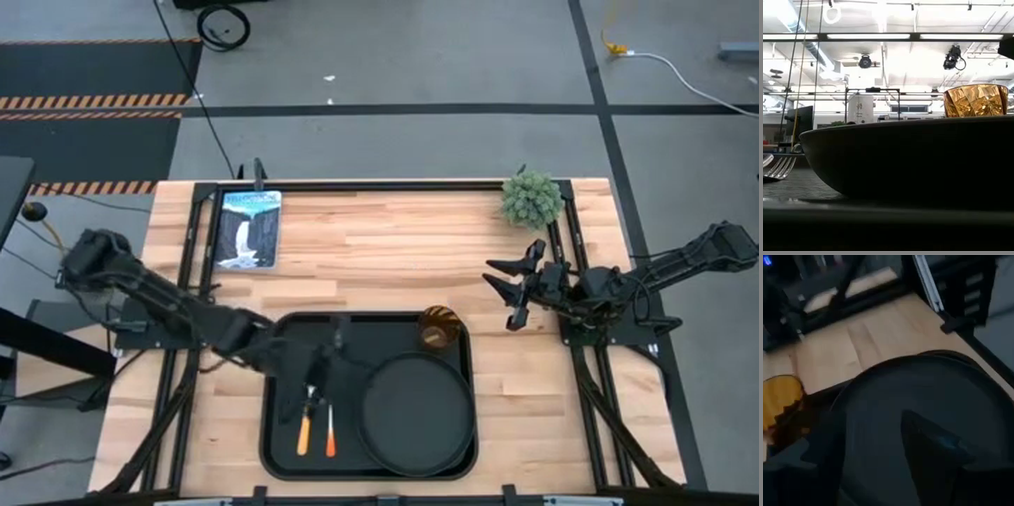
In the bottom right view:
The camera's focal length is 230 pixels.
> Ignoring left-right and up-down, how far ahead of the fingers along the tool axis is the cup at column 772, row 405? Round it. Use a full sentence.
The approach depth from the fingertips to the cup at column 772, row 405 is about 17 centimeters.
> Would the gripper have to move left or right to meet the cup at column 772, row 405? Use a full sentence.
Aligning the TCP with the cup at column 772, row 405 requires a shift to the left.
